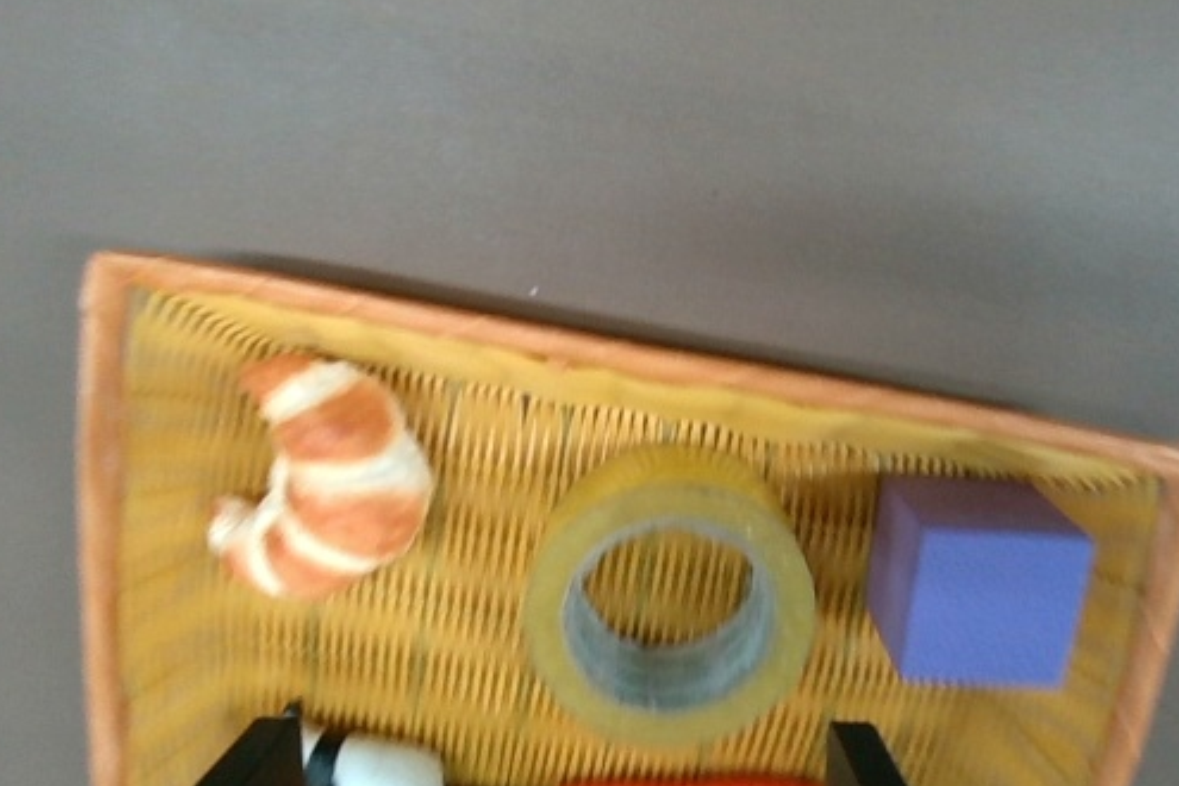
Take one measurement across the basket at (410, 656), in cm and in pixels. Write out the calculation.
Actual size ≈ 39.6 cm
Edges: (82, 536), (1176, 624)
Size in pixels = √((1176 - 82)² + (624 - 536)²) = 1098 px
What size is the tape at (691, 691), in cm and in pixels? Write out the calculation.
Actual size ≈ 11.5 cm
Edges: (598, 469), (728, 729)
Size in pixels = √((728 - 598)² + (729 - 469)²) = 291 px
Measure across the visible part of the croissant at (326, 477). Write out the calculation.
Actual size ≈ 9.2 cm
Edges: (301, 596), (351, 366)
Size in pixels = √((351 - 301)² + (596 - 366)²) = 235 px
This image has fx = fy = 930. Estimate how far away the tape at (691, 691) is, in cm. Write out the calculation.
Depth = focal length · actual size / size in pixels = 930 · 11.5 / 291 = 36.8 cm
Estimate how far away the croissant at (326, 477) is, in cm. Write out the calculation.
Depth = focal length · actual size / size in pixels = 930 · 9.2 / 235 = 36.4 cm
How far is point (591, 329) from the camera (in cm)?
37.4
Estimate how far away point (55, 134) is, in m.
0.356
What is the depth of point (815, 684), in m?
0.411
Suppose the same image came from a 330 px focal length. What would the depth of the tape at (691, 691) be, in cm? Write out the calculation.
Depth = focal length · actual size / size in pixels = 330 · 11.5 / 291 = 13.0 cm
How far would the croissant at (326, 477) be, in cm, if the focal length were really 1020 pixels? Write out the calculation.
Depth = focal length · actual size / size in pixels = 1020 · 9.2 / 235 = 39.9 cm
